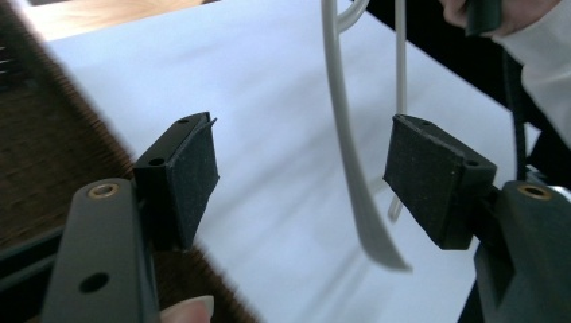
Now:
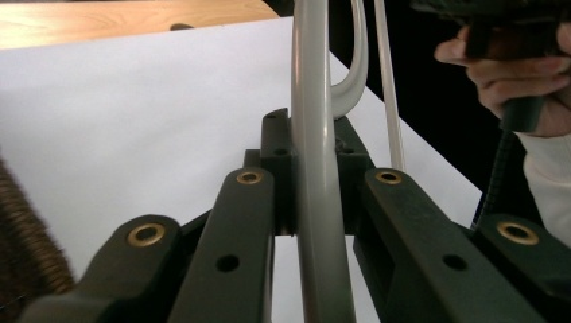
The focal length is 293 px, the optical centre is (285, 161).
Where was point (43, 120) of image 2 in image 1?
[106, 88]
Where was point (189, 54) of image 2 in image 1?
[220, 23]
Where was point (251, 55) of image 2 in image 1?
[278, 18]
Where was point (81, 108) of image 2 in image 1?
[134, 76]
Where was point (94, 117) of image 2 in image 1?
[146, 83]
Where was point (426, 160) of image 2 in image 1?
[470, 101]
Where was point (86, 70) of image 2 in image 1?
[134, 46]
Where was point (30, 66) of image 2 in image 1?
[91, 47]
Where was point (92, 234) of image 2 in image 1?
hidden
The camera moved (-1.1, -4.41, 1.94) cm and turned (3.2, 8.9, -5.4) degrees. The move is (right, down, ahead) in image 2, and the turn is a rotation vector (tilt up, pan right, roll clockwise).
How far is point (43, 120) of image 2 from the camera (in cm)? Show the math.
In image 1: (106, 88)
Lens distortion: small
Corrected for the turn = (106, 88) rotated by (-3.2, -8.9, 5.4) degrees = (48, 77)
Parallax in y = 77 - 120 = -43 px
Pixels from centre = 77 - 161 = -84 px
Depth = (focal length × move down - pixels from centre × move ahead) / parallax = (293 × (-4.41) - (-84) × 1.94) / (-43) = (-1292.13 - (-162.96)) / (-43) = -1129.17 / (-43) = 26.3 cm
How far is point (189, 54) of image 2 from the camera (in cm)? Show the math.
In image 1: (220, 23)
Lens distortion: small
Corrected for the turn = (220, 23) rotated by (-3.2, -8.9, 5.4) degrees = (186, 29)
Parallax in y = 29 - 54 = -25 px
Pixels from centre = 29 - 161 = -132 px
Depth = (focal length × move down - pixels from centre × move ahead) / parallax = (293 × (-4.41) - (-132) × 1.94) / (-25) = (-1292.13 - (-256.08)) / (-25) = -1036.05 / (-25) = 41.4 cm
